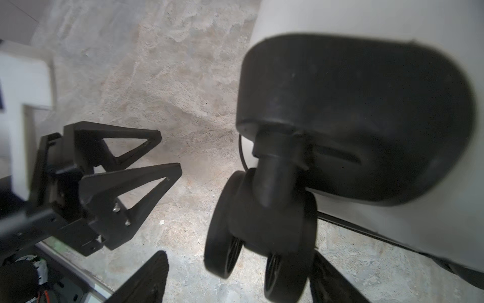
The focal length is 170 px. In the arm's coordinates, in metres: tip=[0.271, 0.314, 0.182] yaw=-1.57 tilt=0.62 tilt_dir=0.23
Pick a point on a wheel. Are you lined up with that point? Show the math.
Wheel: at (224, 245)
Going straight down, the gripper lands at: (231, 261)
Error right in the picture ≈ 0.001 m
Error up in the picture ≈ 0.014 m
Picture right, in the arm's axes = (cos(yaw), sin(yaw)) = (cos(-1.57), sin(-1.57)) = (0.001, -1.000)
Picture up, in the arm's axes = (-sin(yaw), cos(yaw)) = (1.000, 0.001)
Move = error right · picture right + error up · picture up = 0.001 · (0.001, -1.000) + 0.014 · (1.000, 0.001) = (0.014, -0.001) m
Target = tip + move = (0.271, 0.314) + (0.014, -0.001) = (0.285, 0.313) m
Length of the move = √(0.014² + (-0.001)²) = 0.014 m
Lined up (within 0.02 m)? 0.014 < 0.02, so yes
